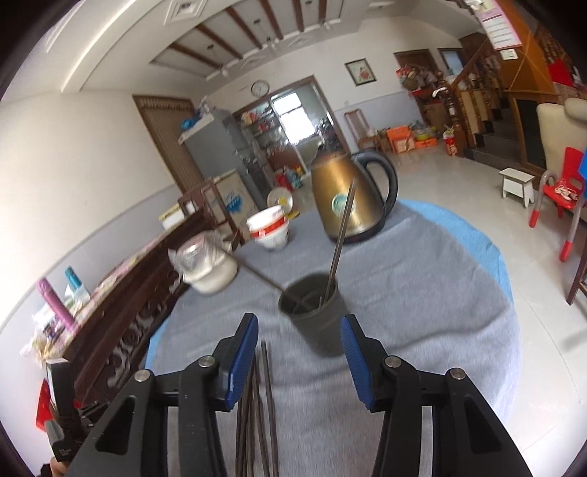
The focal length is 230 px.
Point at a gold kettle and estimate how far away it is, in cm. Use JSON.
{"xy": [333, 169], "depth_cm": 46.2}
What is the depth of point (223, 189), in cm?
215.6
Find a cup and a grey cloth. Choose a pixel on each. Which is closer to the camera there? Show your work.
Cup: at (318, 327), depth ≈ 26.1 cm
Grey cloth: at (416, 292), depth ≈ 32.3 cm
Depths: 26.1 < 32.3
Answer: cup
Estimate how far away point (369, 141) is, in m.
3.78
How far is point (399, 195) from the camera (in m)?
2.12
